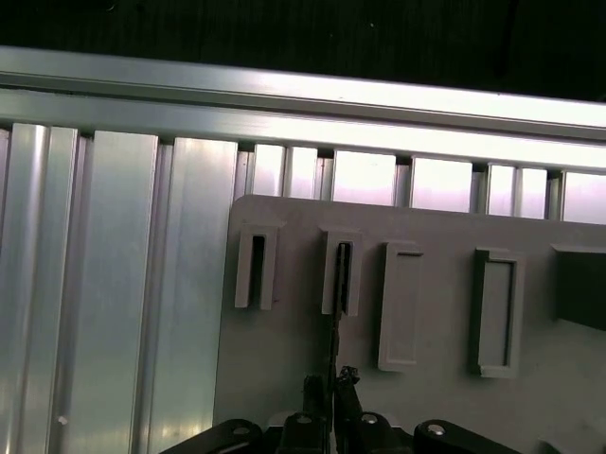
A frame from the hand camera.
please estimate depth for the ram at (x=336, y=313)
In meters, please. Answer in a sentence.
The depth of the ram at (x=336, y=313) is 0.158 m.
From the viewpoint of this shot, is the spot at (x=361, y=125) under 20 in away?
Yes.
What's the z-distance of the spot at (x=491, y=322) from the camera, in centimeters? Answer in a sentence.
The depth of the spot at (x=491, y=322) is 17.2 cm.
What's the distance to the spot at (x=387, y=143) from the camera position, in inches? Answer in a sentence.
In this image, the depth of the spot at (x=387, y=143) is roughly 7.4 in.
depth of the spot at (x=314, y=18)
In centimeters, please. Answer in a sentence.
Measured from the camera, the spot at (x=314, y=18) is 100.7 cm away.
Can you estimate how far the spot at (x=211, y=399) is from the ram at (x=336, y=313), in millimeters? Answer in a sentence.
The distance of the ram at (x=336, y=313) from the spot at (x=211, y=399) is about 78 mm.
